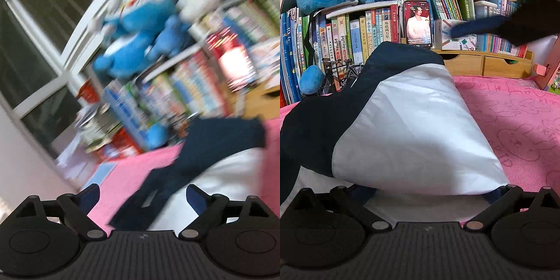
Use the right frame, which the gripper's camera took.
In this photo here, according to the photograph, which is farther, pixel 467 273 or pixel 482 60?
pixel 482 60

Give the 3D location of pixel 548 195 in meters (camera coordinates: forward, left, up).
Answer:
(0.070, -0.077, -0.034)

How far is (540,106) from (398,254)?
1.365 ft

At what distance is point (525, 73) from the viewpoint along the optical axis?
0.47m

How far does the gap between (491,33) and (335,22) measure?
42.4 centimetres

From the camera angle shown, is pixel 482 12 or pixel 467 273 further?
pixel 482 12

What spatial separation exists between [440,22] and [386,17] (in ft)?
0.49

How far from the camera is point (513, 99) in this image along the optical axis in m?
0.32

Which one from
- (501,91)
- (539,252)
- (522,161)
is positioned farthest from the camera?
(501,91)

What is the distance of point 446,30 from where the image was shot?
357 mm

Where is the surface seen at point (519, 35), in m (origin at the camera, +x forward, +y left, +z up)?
(0.091, -0.080, 0.086)

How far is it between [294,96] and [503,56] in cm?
66.4

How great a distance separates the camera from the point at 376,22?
34.1cm

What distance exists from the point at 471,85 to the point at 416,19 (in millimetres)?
245

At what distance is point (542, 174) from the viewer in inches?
6.01

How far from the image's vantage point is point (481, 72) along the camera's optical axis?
1.475ft

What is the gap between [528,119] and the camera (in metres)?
0.26

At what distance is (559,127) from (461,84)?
25.6cm

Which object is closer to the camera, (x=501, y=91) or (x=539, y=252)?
(x=539, y=252)

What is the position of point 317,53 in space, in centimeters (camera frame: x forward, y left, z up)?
(32.7, 28.3, 23.5)

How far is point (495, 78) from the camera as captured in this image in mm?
439

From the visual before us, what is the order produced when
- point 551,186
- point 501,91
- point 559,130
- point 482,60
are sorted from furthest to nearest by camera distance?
point 482,60
point 501,91
point 559,130
point 551,186

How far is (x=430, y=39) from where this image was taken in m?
0.39
